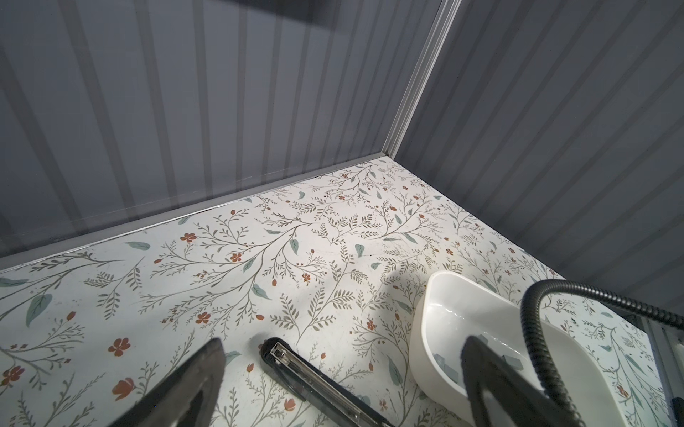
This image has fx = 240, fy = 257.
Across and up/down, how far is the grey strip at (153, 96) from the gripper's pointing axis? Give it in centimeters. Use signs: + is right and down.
[-24, -8]
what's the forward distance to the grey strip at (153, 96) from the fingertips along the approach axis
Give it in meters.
0.28
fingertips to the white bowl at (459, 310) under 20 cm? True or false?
False.
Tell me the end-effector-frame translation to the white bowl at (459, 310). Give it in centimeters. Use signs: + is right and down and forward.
[19, 22, 22]
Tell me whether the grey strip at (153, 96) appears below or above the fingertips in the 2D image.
Above.
